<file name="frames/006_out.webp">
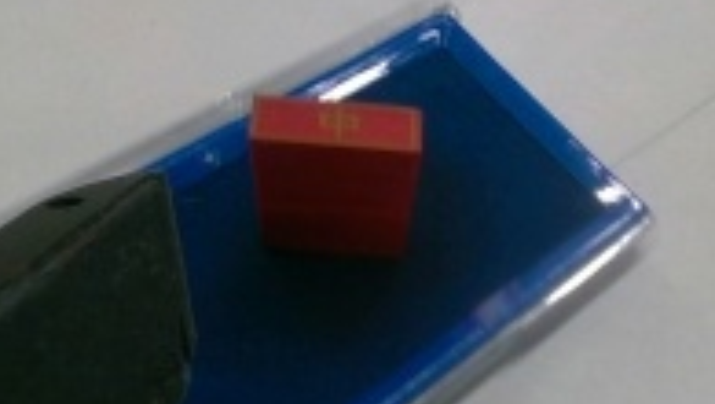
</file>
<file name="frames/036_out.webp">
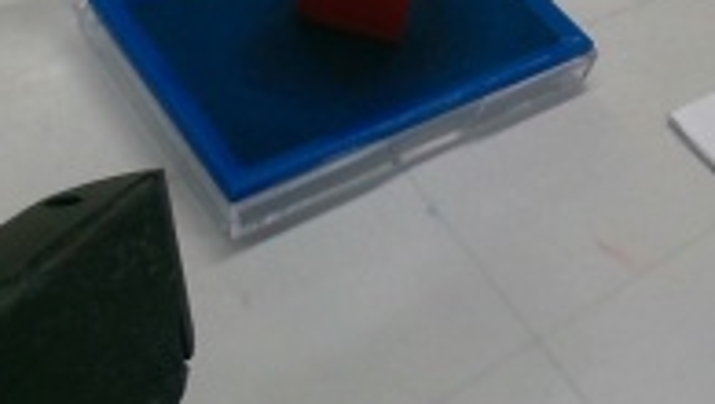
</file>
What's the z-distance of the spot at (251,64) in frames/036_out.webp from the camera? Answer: 0.243 m
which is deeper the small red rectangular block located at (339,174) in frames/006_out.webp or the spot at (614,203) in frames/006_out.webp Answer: The spot at (614,203) in frames/006_out.webp
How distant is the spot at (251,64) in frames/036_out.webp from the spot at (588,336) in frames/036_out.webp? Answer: 0.124 m
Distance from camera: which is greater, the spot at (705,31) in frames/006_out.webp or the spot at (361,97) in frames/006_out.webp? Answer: The spot at (705,31) in frames/006_out.webp
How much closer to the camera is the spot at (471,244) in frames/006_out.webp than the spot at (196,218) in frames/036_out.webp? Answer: 0.033 m
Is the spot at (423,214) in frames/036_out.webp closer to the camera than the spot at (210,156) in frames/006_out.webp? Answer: No
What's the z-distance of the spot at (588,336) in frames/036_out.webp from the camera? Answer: 0.216 m
